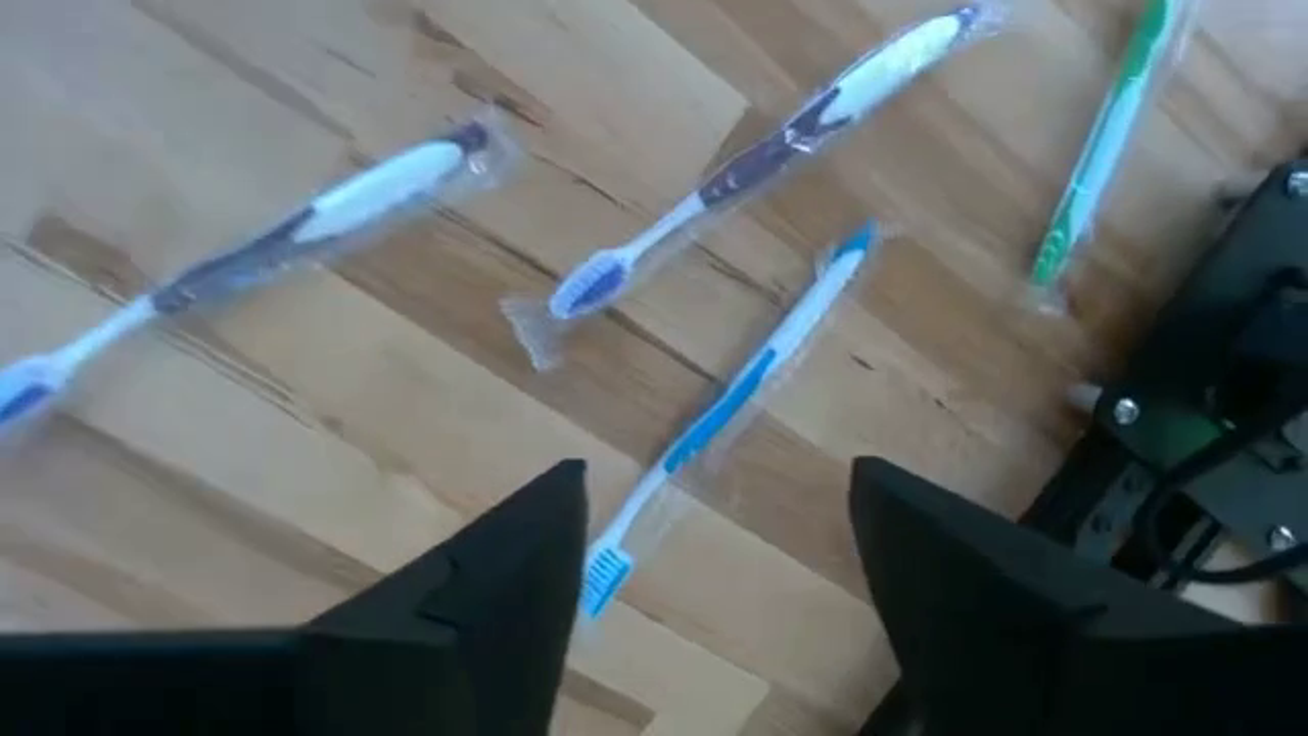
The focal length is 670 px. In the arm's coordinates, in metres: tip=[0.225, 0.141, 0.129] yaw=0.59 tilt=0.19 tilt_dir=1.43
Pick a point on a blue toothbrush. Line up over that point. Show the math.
Blue toothbrush: at (726, 411)
Spot straight below the gripper: (651, 335)
Error right in the image ≈ 0.029 m
Error up in the image ≈ -0.030 m
Image right, in the arm's axes = (cos(yaw), sin(yaw)) = (cos(0.59), sin(0.59)) = (0.831, 0.556)
Image up, in the arm's axes = (-sin(yaw), cos(yaw)) = (-0.556, 0.831)
Move = error right × image right + error up × image up = 0.029 × (0.831, 0.556) + (-0.030) × (-0.556, 0.831) = (0.041, -0.009) m
New position = tip + move = (0.225, 0.141) + (0.041, -0.009) = (0.266, 0.132) m
Length of the move = √(0.041² + (-0.009)²) = 0.042 m
Lined up already (within 0.02 m)? 0.042 ≥ 0.02, so no
